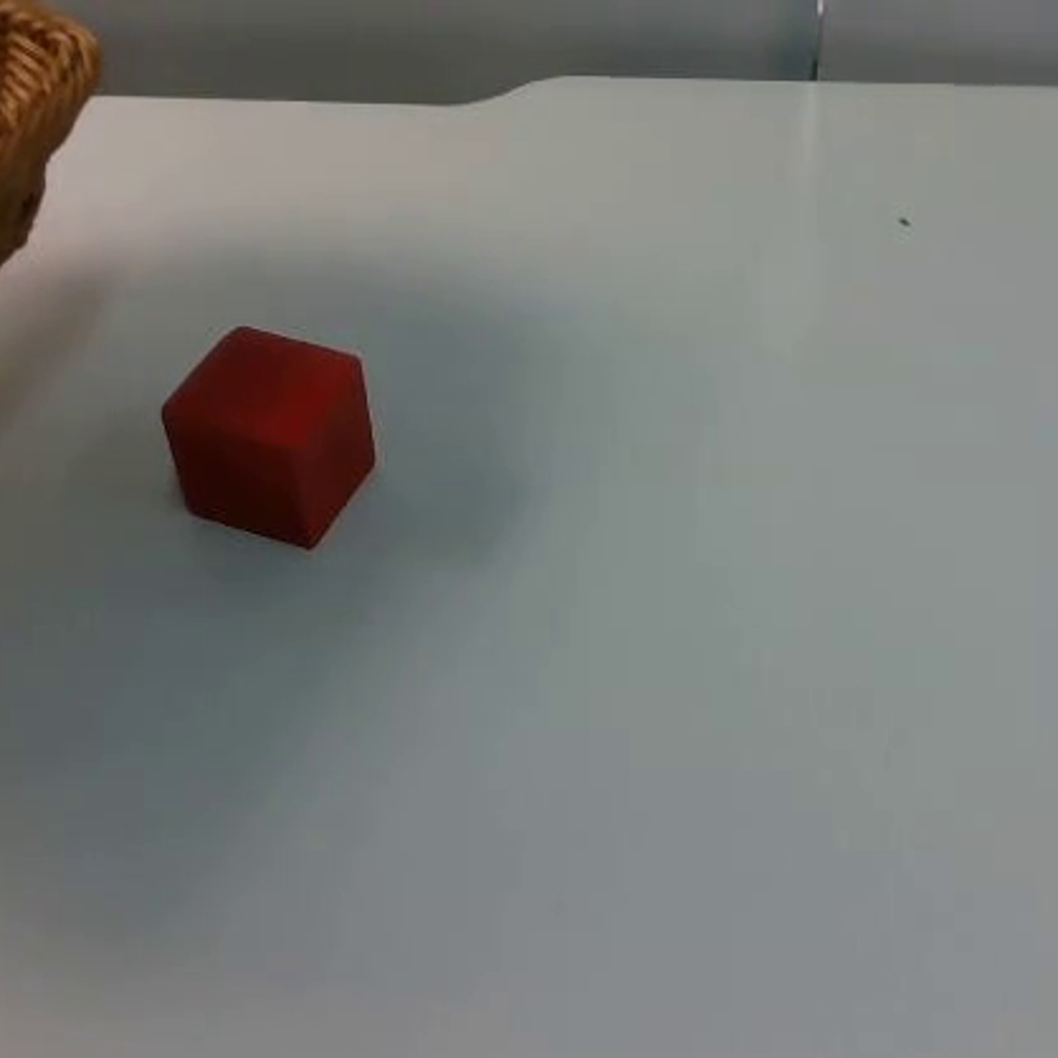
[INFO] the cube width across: 76 mm.
